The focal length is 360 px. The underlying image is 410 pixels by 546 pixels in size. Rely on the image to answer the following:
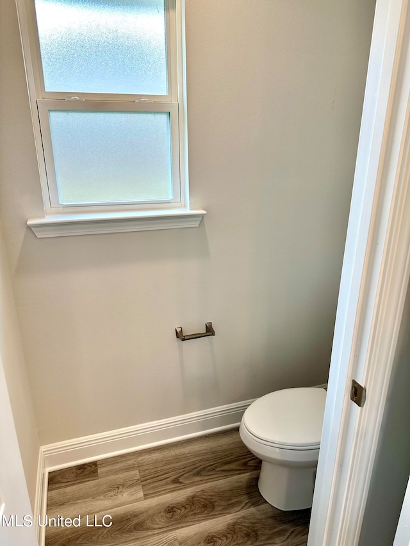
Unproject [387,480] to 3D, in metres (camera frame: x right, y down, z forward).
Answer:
(0.45, 0.52, 0.89)

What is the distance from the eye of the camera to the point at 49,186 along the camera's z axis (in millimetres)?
1448

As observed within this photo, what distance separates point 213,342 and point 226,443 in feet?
1.87

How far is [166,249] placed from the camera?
160 centimetres

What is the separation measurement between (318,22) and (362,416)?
1543 millimetres

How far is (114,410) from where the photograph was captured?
1.77 meters

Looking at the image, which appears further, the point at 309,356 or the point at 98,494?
the point at 309,356

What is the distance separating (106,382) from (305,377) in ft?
3.68

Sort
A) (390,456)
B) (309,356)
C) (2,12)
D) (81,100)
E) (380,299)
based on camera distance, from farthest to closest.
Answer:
(309,356) > (81,100) > (2,12) > (390,456) > (380,299)

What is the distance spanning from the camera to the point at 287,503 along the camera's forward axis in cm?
155

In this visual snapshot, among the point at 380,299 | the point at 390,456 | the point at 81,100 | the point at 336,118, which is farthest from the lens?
the point at 336,118

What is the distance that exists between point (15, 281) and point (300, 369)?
154 cm

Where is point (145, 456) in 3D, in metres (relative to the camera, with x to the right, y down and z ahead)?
(-0.31, 0.93, 1.83)

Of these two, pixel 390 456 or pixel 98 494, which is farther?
pixel 98 494

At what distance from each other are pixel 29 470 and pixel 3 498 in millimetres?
585

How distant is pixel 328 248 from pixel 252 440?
1.01 metres

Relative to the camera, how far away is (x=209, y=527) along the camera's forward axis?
1.49 m

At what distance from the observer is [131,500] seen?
5.23 ft

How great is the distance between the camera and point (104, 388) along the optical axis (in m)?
1.72

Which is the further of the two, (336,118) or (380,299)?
(336,118)

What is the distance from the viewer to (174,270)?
1.64m

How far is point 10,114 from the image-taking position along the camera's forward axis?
1.26m

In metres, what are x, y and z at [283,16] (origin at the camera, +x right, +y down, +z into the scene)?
(0.32, -1.04, 1.45)
